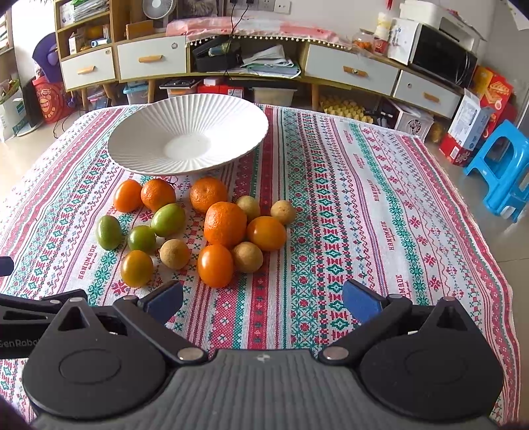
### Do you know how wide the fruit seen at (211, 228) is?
3.5 centimeters

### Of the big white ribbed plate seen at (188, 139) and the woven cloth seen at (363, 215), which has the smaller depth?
the woven cloth

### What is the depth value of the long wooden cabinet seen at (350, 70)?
92.8 centimeters

